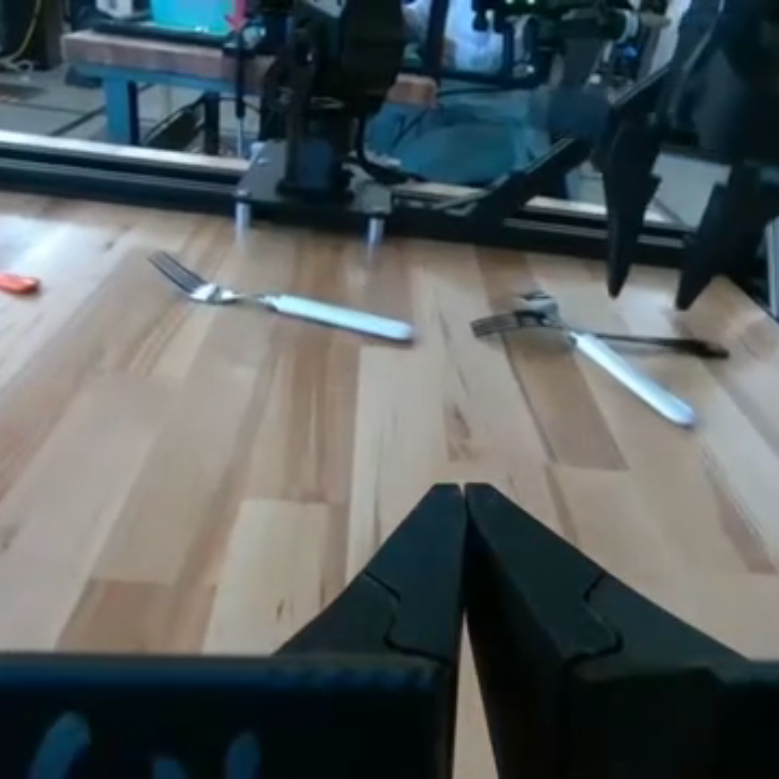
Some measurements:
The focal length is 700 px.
Input: If a card slides sideways across the lens and the long handle at x=7, y=282 is still visible after the white handle at x=639, y=381 is hidden, which side did the card come from, right or left?
Output: right
Input: After a horizontal flip (left swapped with right), which half of the image would the long handle at x=7, y=282 be in, right or left?
Output: right
